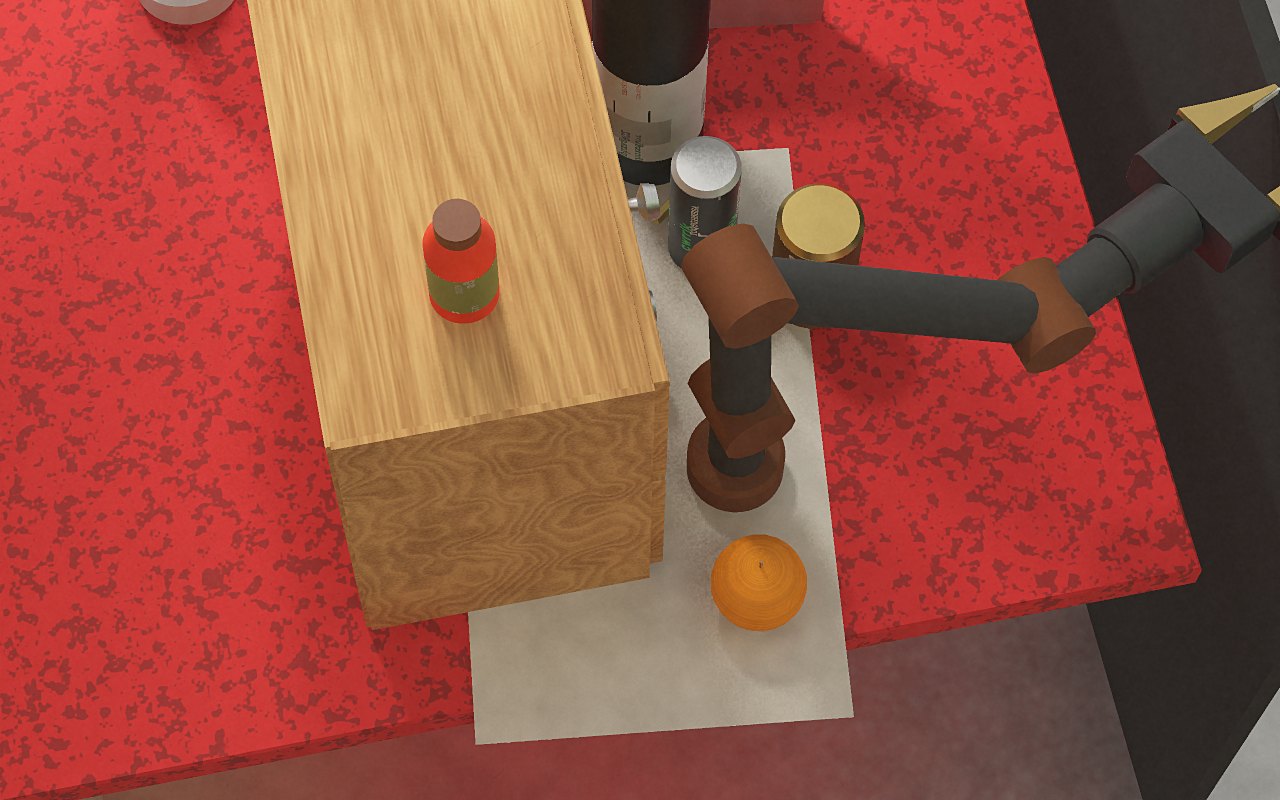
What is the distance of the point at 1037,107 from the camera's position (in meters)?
2.306

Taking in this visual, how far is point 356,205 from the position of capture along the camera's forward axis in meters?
1.885

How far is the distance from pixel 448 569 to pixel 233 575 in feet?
0.634

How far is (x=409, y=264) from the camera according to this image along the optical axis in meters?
1.867

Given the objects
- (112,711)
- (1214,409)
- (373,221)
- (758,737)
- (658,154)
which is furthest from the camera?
(758,737)

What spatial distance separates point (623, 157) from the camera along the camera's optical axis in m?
2.240

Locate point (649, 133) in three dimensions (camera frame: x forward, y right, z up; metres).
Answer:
(2.196, 0.007, 0.205)

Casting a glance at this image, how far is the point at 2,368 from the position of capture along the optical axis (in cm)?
220.3

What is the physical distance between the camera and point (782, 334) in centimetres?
221.9

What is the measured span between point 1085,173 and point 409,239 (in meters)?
0.996

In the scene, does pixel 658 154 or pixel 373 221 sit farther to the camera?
pixel 658 154

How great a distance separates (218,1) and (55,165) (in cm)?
18.8

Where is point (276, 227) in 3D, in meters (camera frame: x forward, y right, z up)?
(2.256, -0.287, 0.136)

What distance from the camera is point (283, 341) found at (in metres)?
2.214

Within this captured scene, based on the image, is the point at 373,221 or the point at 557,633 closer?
the point at 373,221

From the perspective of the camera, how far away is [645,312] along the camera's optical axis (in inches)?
73.32

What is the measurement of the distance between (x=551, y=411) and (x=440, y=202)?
0.168 metres

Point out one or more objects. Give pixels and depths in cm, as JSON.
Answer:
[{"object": "can", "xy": [702, 192], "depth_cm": 211.9}]
